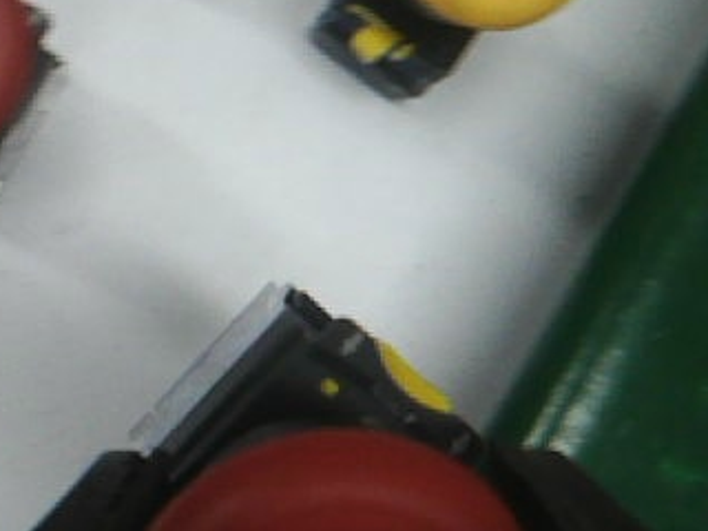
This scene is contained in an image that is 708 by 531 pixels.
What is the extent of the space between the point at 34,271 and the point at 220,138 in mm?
51

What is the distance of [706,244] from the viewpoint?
195mm

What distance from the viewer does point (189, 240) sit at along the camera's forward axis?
24.5 centimetres

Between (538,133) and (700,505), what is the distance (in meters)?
0.100

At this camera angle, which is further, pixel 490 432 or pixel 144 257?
pixel 144 257

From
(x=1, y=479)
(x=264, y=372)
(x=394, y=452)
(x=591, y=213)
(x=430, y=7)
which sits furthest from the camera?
(x=591, y=213)

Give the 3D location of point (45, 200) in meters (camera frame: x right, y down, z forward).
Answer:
(-0.068, -0.014, 0.238)

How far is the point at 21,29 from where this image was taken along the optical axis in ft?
0.548

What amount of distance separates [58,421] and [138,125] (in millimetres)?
68

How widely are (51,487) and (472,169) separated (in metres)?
0.120

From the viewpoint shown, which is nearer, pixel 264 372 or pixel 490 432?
pixel 264 372

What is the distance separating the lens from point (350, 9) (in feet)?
0.717

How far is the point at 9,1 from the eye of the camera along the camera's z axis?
166mm

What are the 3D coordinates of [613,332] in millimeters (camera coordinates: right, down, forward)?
(46, 12, 192)

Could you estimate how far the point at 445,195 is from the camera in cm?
25.6

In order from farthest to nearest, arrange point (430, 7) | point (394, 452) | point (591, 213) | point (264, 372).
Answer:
1. point (591, 213)
2. point (430, 7)
3. point (264, 372)
4. point (394, 452)

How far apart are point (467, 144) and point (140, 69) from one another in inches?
3.06

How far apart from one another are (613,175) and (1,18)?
15.3cm

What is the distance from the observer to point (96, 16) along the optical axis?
24.1cm

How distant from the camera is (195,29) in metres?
0.245

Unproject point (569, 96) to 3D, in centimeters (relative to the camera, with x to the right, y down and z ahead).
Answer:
(5.1, -4.0, 26.1)

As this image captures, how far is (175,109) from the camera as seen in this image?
244 mm
